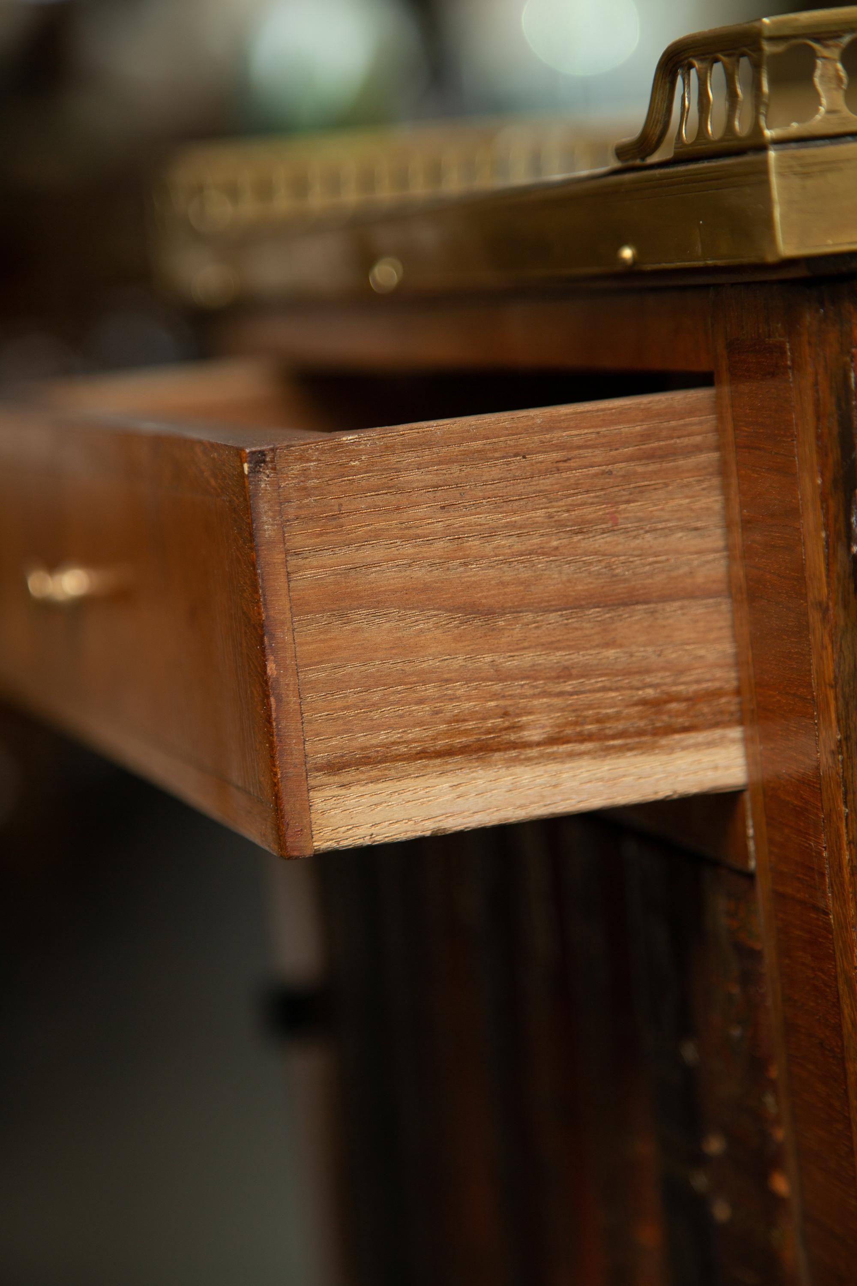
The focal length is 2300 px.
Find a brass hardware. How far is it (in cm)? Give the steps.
Position in the image: (72, 584)
Edge pixels: (27, 587), (126, 581)
Size in the image = sqrt((126 - 27)**2 + (587 - 581)**2) = 99 px
Real size ~ 2.0 cm
Distance = focal length * real size / size in the image = 2300 * 2.0 / 99 = 46.5 cm
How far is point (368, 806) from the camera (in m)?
0.368
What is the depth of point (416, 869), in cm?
56.8
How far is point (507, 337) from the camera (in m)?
0.457
